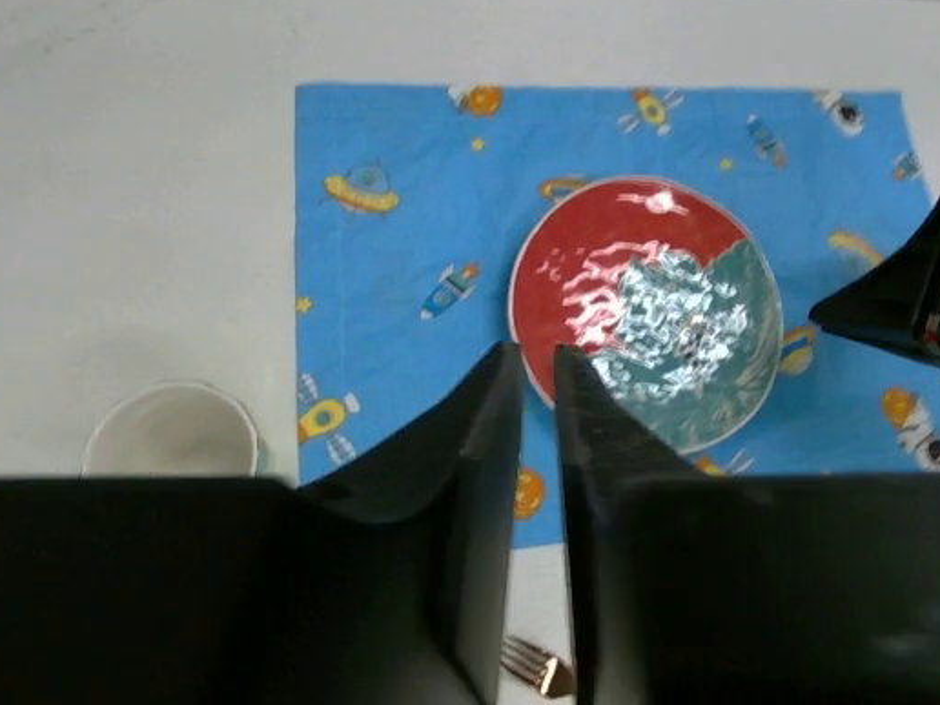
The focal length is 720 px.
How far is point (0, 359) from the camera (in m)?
0.446
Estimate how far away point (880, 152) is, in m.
0.656
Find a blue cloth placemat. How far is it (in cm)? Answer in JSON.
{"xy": [425, 184], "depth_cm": 54.6}
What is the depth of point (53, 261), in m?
0.470
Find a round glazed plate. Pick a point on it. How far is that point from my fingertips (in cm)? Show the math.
Where the fingertips would meet: at (534, 355), depth ≈ 14.9 cm
Round glazed plate: at (640, 275), depth ≈ 55.7 cm
Ahead = object depth - fingertip depth = 55.7 - 14.9 = 40.8 cm
Right of the fingertips ≈ 6.7 cm
Down from the fingertips ≈ -1.8 cm
Straight-line distance = √(ahead² + right² + down²) = √(40.8² + 6.7² + (-1.8)²) = 41.4 cm
